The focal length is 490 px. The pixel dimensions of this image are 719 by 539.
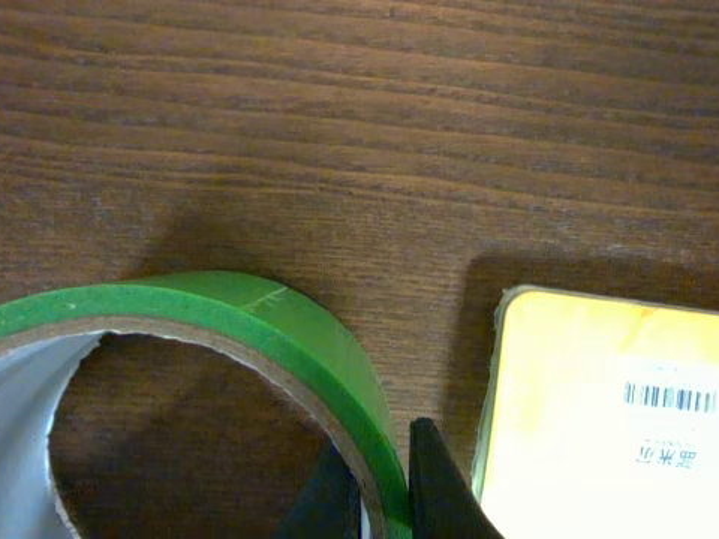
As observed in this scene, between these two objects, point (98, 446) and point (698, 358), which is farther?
point (98, 446)

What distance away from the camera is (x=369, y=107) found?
0.393ft

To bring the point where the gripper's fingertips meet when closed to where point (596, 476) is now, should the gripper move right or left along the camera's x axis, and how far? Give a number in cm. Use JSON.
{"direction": "right", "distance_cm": 4.9}

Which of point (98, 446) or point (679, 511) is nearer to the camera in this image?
point (679, 511)

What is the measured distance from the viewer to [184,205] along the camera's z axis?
12.2cm

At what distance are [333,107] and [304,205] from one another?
0.025m

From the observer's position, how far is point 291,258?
121 mm

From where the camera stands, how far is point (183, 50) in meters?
0.121

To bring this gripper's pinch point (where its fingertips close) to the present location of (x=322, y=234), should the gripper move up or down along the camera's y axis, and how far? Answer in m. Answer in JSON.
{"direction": "up", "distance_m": 0.043}

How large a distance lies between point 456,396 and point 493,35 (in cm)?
9.0

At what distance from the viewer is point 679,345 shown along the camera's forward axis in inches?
4.12

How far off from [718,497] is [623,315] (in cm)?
4.7

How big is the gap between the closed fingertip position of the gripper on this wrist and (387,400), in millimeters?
27

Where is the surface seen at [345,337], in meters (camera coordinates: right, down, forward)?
(-0.003, 0.016, 0.112)

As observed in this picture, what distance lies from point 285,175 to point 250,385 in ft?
0.173

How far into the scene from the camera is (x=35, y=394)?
0.367 ft

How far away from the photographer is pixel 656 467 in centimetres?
10.5

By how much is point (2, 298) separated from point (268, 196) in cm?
7.0

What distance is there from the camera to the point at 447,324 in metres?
0.121

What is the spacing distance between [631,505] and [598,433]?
0.060 ft

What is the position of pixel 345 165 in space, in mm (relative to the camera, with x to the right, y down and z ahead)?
(-3, -26, 120)

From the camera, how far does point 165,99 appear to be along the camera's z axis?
12.1cm

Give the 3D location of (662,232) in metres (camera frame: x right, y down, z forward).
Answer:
(0.077, -0.009, 0.118)

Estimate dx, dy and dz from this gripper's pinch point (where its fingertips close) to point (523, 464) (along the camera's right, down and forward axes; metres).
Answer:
(0.032, 0.010, 0.012)
